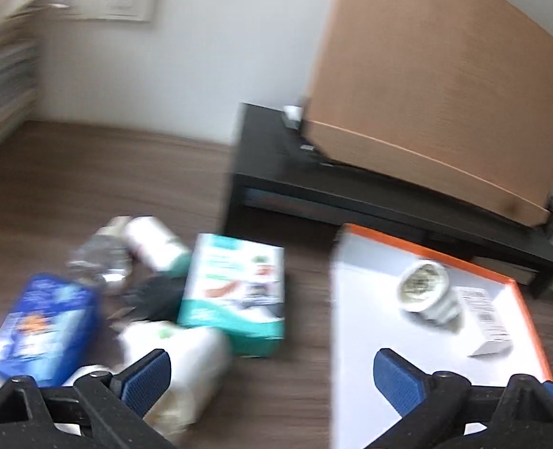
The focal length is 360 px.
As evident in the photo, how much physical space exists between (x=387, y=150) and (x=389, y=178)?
0.038 m

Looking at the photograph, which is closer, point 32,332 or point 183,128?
point 32,332

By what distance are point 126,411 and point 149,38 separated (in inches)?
19.30

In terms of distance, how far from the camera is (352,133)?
362mm

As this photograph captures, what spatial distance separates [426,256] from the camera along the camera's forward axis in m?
0.362

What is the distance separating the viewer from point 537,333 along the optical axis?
1.258 ft

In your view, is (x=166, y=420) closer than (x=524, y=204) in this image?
Yes

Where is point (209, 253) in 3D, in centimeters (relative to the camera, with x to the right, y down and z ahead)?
(-5.7, 2.4, 29.6)

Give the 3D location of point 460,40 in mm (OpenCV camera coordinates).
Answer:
(209, -220, 334)

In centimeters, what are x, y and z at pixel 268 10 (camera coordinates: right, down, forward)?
(-1.0, -28.7, 41.4)

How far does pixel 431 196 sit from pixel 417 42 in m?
0.182

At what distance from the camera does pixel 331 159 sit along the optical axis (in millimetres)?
371

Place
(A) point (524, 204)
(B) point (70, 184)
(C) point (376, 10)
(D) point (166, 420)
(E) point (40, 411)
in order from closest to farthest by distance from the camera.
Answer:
(E) point (40, 411) < (D) point (166, 420) < (C) point (376, 10) < (B) point (70, 184) < (A) point (524, 204)

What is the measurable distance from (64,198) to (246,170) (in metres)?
0.208

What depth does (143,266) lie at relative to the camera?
12.06 inches

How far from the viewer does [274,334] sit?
0.821 feet

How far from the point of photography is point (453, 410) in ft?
0.237

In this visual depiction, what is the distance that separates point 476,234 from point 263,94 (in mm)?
335

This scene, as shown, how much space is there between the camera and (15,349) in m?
0.178

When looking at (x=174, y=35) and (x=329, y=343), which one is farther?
(x=174, y=35)

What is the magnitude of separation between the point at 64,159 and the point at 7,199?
0.102 metres

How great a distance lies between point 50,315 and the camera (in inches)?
8.11

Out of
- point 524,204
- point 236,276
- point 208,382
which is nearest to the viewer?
point 208,382
